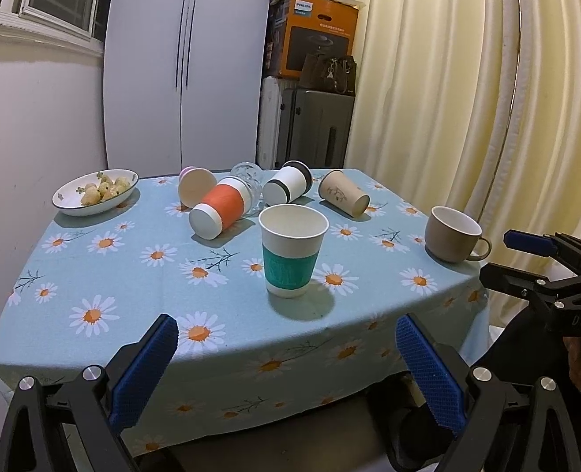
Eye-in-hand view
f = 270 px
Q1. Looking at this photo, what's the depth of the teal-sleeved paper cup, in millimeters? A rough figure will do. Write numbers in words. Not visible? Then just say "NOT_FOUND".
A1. Two hundred seventy-one millimetres

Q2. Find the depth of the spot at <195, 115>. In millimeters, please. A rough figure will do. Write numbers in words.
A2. One thousand five hundred millimetres

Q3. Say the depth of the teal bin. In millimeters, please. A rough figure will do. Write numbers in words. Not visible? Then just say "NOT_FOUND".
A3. NOT_FOUND

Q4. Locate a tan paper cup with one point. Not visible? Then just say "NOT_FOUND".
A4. <343, 192>

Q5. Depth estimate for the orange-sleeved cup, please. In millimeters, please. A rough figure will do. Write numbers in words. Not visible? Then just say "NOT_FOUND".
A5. Three hundred eighty-six millimetres

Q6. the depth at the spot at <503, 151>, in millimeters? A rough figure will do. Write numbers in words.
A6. Seven hundred four millimetres

